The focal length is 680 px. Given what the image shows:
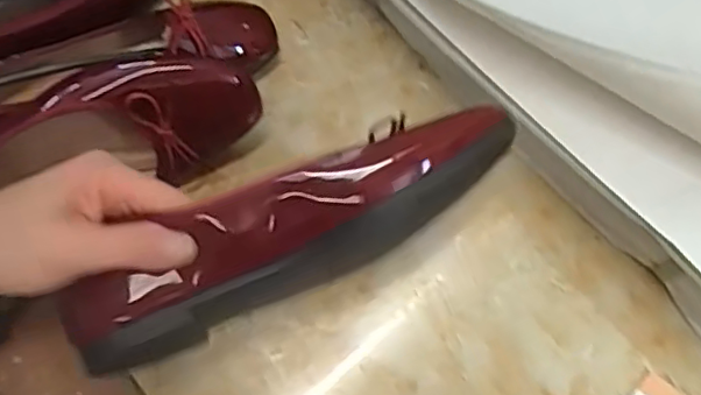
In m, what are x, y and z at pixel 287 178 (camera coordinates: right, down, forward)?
(-0.031, -0.009, 0.333)

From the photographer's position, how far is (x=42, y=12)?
456mm

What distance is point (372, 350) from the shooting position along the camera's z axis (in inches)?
16.80

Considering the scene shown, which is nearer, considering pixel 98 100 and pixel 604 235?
pixel 98 100

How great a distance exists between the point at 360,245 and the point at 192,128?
149mm

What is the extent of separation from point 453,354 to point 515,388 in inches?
1.64

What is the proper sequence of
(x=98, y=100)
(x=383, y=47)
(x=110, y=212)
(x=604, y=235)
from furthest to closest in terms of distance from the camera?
(x=383, y=47), (x=604, y=235), (x=98, y=100), (x=110, y=212)

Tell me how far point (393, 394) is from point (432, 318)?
5.3 cm

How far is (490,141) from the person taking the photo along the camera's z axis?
1.119 ft

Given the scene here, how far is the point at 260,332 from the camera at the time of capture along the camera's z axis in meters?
0.426

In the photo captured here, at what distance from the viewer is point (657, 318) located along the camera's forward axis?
17.03 inches

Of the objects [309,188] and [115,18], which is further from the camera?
[115,18]

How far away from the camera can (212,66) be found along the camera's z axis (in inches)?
16.54

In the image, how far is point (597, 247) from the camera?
1.473 feet

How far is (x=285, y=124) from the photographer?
480 millimetres

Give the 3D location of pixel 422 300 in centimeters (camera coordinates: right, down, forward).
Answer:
(4.5, 6.5, 43.4)

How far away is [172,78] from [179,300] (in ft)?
0.498

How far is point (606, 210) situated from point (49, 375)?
0.372 m

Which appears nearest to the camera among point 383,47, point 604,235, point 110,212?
point 110,212

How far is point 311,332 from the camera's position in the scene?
429 millimetres

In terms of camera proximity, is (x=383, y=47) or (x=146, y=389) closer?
(x=146, y=389)

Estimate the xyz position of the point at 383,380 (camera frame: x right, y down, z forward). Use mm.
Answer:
(20, 113, 421)

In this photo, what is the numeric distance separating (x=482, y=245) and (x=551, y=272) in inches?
1.87
